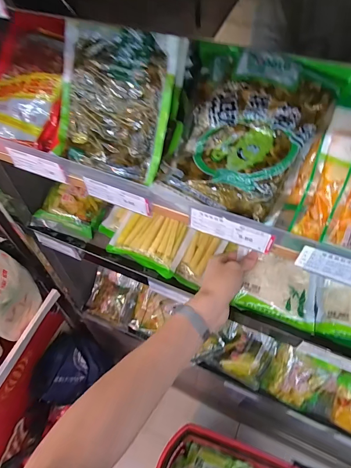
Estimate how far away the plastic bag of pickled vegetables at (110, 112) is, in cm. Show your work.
Endpoints: (124, 27), (106, 172)
Actual span ≈ 18.3 cm
Span in the image = sqrt((124 - 106)^2 + (172 - 27)^2) = 146 px
Focal length ≈ 330 px
Depth = focal length * actual span / span in the image = 330 * 18.3 / 146 = 41.4 cm
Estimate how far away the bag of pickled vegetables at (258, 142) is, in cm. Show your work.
Endpoints: (269, 52), (229, 212)
Actual span ≈ 19.4 cm
Span in the image = sqrt((269 - 229)^2 + (212 - 52)^2) = 165 px
Depth = focal length * actual span / span in the image = 330 * 19.4 / 165 = 38.8 cm
